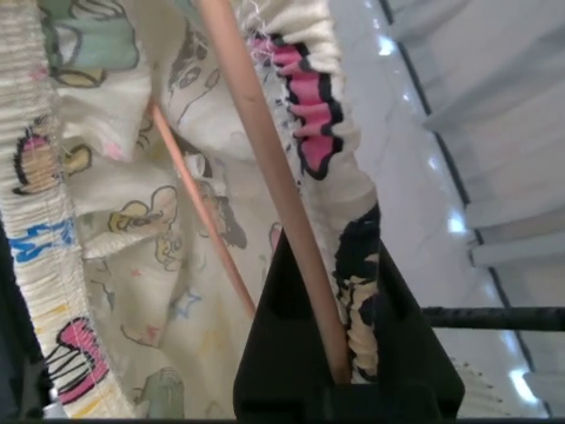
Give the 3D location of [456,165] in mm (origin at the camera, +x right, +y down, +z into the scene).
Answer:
(672, -180, 1460)

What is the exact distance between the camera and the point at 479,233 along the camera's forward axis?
4.622ft

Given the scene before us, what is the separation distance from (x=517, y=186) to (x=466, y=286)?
398mm

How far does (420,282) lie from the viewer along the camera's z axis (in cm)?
131.9

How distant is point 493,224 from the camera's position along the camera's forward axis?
1313mm

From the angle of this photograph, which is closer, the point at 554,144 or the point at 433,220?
the point at 554,144

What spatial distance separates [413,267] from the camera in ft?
4.335

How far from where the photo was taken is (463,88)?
54.13 inches

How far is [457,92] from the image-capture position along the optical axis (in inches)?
54.94

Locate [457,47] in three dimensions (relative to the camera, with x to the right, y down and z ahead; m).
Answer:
(0.630, -0.592, 1.353)

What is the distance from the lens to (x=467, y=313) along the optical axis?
2.071 ft

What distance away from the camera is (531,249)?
3.962 ft

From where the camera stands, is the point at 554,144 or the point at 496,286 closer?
the point at 554,144

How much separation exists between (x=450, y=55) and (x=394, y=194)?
556 mm

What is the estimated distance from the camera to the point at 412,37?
1470 mm

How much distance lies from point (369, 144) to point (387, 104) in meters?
0.207

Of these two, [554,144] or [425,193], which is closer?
[554,144]

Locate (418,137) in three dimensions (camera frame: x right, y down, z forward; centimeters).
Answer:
(52.9, -29.1, 147.3)

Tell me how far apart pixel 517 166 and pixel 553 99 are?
0.245 m

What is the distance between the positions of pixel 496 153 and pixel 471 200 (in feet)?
0.633

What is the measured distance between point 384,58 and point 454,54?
0.264 m
